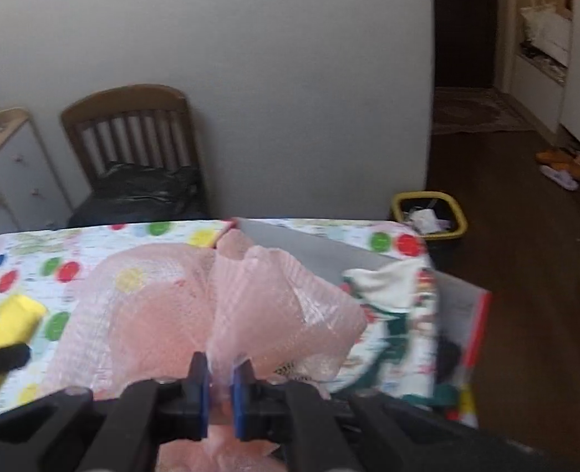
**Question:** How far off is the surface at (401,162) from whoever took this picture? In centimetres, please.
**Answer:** 133.3 cm

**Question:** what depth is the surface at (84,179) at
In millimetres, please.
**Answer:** 1320 mm

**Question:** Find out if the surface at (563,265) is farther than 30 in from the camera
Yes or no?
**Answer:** yes

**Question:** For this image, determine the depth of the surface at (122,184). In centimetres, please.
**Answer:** 116.3 cm

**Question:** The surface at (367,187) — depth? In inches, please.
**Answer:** 55.0 in

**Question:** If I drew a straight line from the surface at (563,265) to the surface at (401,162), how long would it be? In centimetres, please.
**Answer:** 86.6 cm

